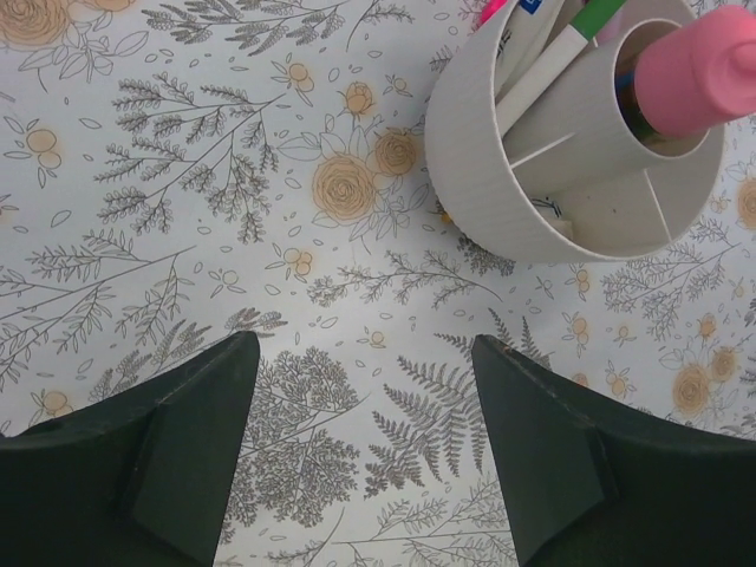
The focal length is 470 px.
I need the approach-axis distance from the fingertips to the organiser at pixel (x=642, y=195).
10.7 centimetres

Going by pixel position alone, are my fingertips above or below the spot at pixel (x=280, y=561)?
above

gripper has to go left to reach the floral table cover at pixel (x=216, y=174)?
yes

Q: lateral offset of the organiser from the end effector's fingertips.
right by 14.2 centimetres

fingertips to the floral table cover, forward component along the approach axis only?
12.9 centimetres

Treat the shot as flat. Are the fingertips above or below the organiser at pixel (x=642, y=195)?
below

